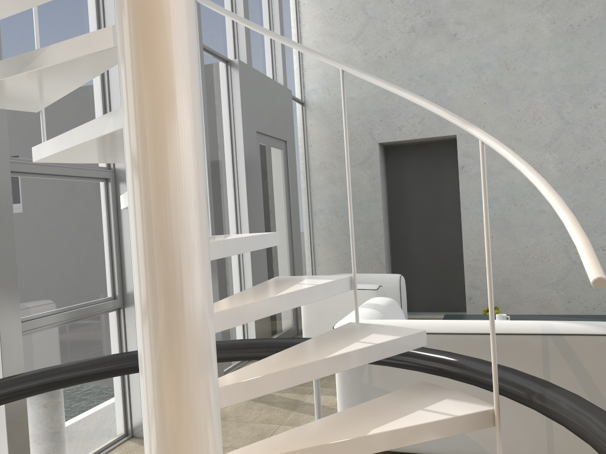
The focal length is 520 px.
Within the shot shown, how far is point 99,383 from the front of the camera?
2.97 metres

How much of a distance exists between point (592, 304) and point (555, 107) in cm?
215

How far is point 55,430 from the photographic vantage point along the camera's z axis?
267cm

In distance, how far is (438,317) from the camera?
20.1 ft

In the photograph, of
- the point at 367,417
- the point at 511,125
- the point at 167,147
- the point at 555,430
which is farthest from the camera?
the point at 511,125

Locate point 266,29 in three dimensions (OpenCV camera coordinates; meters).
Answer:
(-0.16, -0.87, 2.31)

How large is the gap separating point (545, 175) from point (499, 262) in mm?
1064

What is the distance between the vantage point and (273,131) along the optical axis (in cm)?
534

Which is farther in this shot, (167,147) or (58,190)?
(58,190)

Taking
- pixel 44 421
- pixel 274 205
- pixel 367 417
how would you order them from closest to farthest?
pixel 367 417 < pixel 44 421 < pixel 274 205

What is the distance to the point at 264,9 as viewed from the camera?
5.57 m

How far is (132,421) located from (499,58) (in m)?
5.13

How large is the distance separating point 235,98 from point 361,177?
221 centimetres

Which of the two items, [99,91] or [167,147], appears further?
[99,91]

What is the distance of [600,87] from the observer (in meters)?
5.48

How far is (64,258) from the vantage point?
2784 millimetres

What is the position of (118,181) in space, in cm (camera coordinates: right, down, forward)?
(-110, -27, 313)

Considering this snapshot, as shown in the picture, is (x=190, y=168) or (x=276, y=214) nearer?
(x=190, y=168)

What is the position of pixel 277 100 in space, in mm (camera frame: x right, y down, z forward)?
(-263, -1328, 5492)

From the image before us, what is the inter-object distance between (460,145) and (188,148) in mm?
5150

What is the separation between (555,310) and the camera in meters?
5.70

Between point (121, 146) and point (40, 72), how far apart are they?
0.34 m

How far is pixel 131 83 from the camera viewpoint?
1284 millimetres
